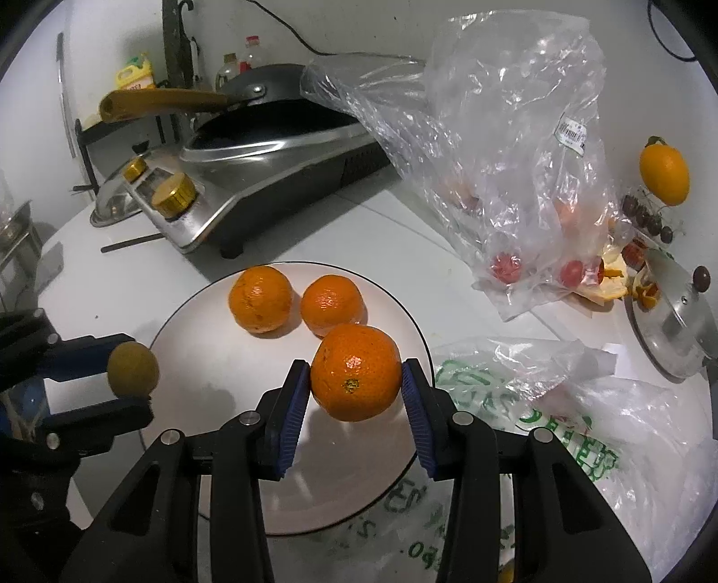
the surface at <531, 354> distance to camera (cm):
13
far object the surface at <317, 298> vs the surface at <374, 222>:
surface at <374, 222>
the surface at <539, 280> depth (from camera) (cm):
21
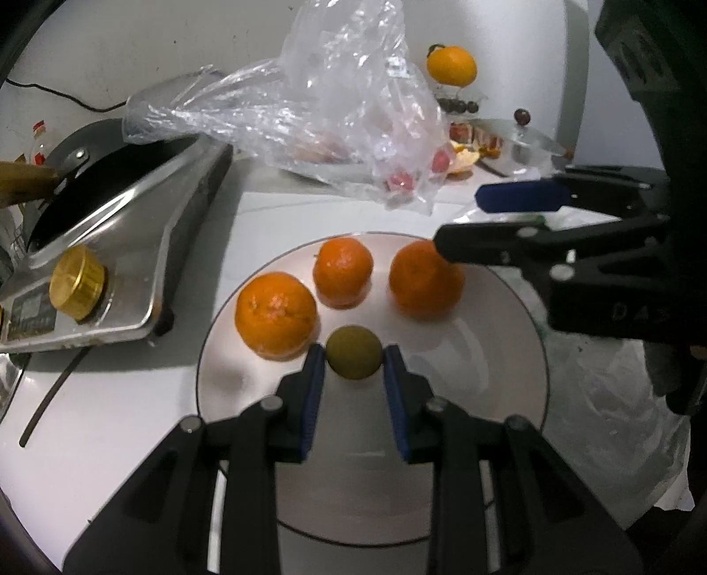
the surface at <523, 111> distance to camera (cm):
29
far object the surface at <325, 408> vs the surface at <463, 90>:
surface at <463, 90>
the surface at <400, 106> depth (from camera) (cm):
24
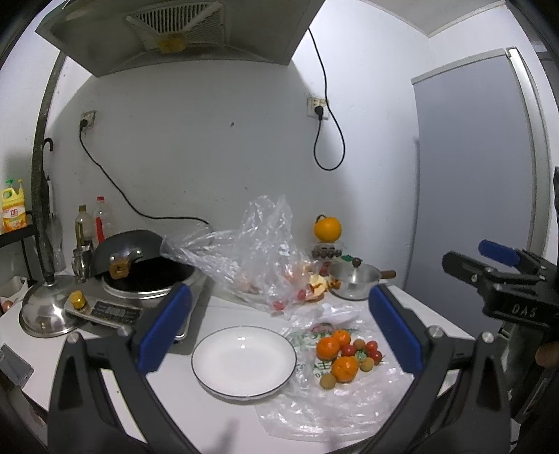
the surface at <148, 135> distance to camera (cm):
65
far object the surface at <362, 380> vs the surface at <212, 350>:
surface at <212, 350>
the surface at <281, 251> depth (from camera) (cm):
55
